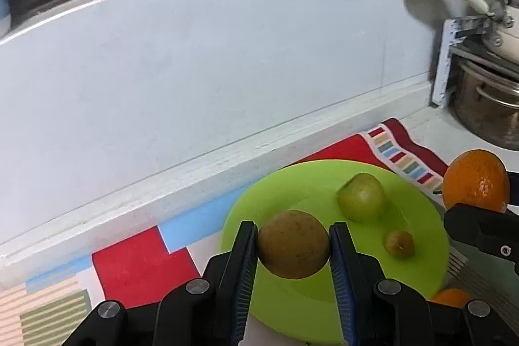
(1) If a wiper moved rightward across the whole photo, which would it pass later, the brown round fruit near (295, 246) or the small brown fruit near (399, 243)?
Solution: the small brown fruit
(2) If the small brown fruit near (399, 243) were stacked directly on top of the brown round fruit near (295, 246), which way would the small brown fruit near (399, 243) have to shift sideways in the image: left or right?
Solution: left
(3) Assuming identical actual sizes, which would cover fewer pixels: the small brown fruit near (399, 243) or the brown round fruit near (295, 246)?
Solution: the small brown fruit
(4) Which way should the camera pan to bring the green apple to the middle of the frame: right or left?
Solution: right
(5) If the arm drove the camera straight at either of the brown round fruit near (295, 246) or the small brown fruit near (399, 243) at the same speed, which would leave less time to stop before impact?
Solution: the brown round fruit
